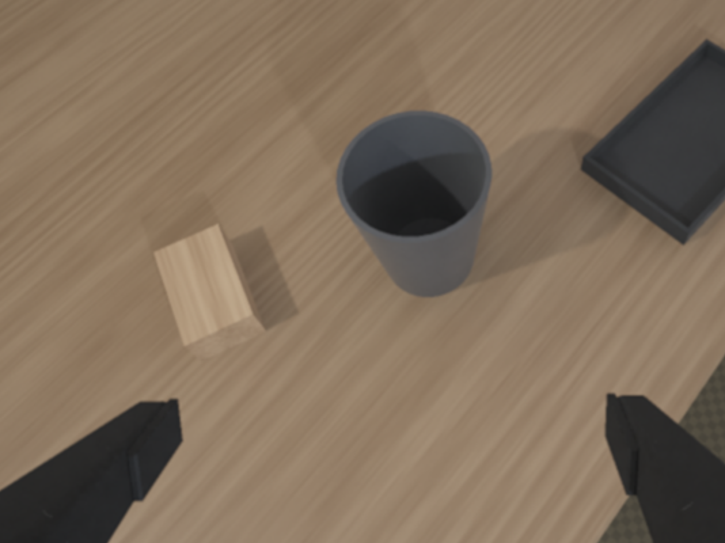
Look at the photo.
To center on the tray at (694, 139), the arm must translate right.
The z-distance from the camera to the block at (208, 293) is 40 centimetres.
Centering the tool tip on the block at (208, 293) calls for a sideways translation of 13 centimetres to the left.
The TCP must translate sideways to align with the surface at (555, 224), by 7 centimetres to the right.
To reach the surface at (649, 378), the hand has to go right.
